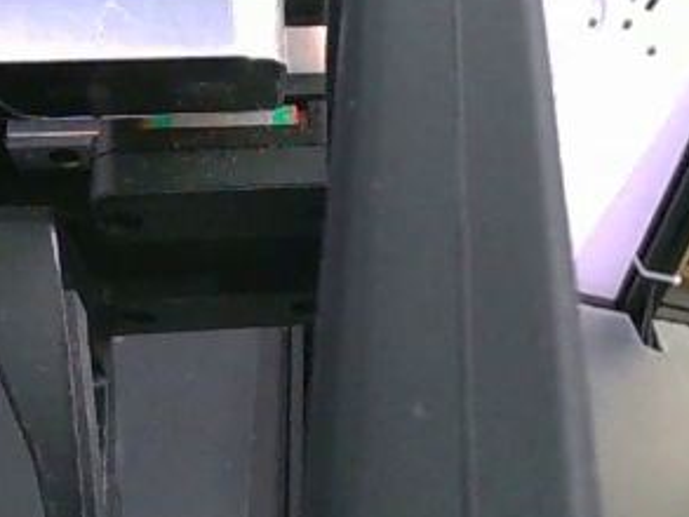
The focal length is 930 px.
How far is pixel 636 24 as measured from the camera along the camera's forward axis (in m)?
0.423

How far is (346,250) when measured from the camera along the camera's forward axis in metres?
0.061

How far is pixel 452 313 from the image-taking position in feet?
0.187

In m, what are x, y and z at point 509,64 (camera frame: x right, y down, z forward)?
(0.012, -0.015, 0.070)

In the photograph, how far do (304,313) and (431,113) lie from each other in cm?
15.9

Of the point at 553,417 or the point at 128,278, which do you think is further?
the point at 128,278

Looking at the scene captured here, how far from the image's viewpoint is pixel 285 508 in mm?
527

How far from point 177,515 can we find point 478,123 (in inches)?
18.50

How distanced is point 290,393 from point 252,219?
44.7cm

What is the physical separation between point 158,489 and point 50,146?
36.7 cm

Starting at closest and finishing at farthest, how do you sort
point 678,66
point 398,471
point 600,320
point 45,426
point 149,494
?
point 398,471
point 45,426
point 678,66
point 149,494
point 600,320

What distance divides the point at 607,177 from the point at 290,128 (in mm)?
294

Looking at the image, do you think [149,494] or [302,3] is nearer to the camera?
[302,3]

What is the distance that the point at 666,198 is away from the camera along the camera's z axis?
0.777 m

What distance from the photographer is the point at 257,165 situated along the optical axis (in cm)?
17.5

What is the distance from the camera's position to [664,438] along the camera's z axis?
0.674m

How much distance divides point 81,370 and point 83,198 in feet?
0.119

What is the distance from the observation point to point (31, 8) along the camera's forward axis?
11.7cm

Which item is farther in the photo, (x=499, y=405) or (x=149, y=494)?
(x=149, y=494)

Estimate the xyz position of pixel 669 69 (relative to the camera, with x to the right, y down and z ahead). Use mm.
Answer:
(150, -87, 423)

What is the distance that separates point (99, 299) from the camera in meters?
0.203

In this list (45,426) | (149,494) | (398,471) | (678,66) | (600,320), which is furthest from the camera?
(600,320)

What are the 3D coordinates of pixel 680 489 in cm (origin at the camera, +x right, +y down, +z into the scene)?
(23.5, 16.2, 62.4)
